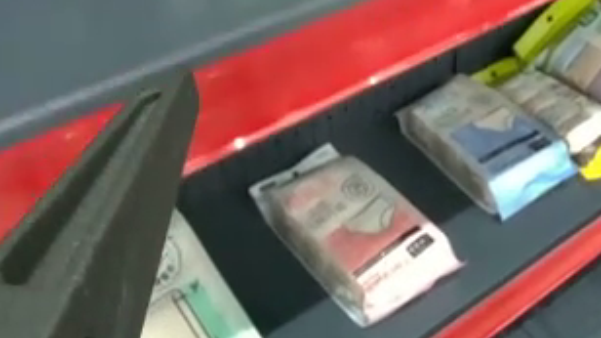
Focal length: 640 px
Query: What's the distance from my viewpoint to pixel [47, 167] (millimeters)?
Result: 273 mm
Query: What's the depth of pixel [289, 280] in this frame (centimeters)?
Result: 70.1 cm
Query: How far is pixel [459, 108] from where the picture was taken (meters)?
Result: 0.781 m
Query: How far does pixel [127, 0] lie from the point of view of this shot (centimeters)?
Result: 32.5 cm
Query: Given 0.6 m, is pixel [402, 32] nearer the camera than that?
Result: yes
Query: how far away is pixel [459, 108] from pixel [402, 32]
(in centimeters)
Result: 48.9 cm
